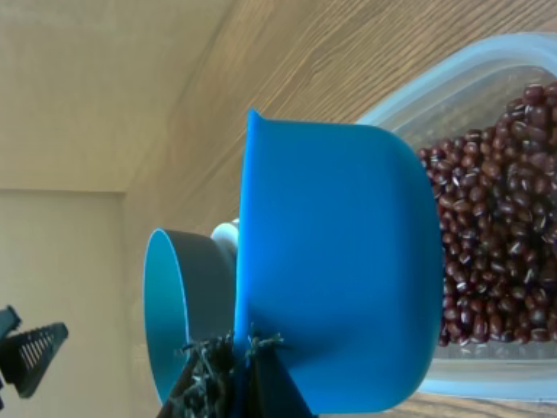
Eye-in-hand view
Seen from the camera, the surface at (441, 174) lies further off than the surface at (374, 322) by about 11.5cm.
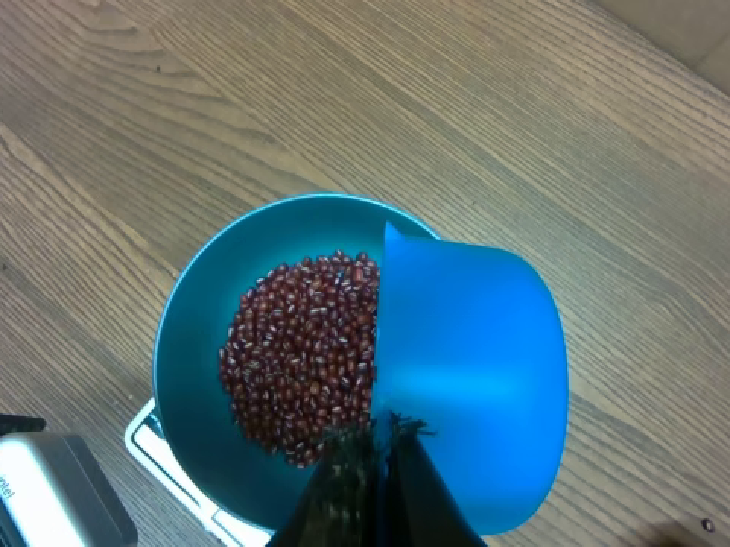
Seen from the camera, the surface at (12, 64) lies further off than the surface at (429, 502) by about 32.7cm.
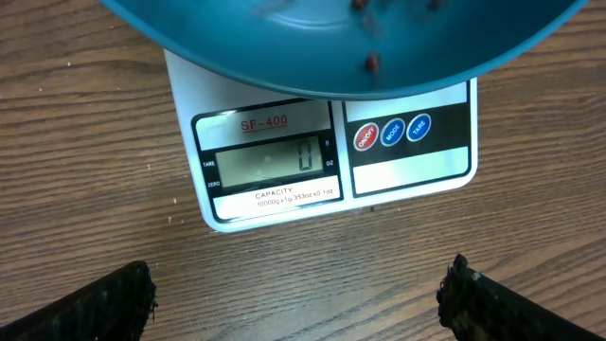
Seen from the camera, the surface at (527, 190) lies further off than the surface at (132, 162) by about 2.7cm.
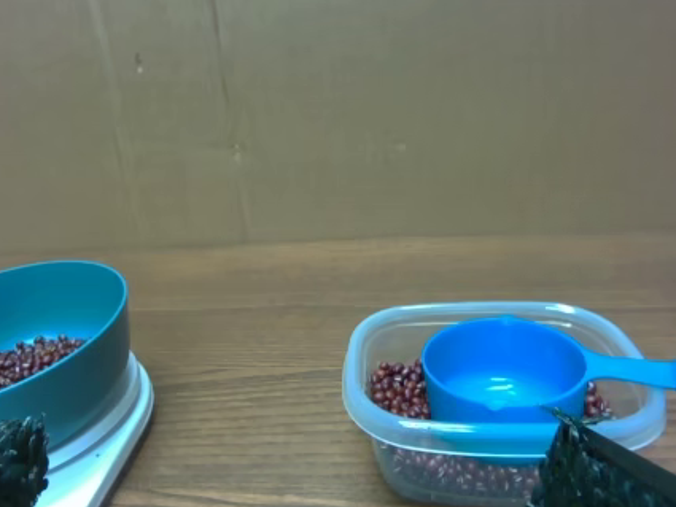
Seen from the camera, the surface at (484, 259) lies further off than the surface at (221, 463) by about 23.7cm.
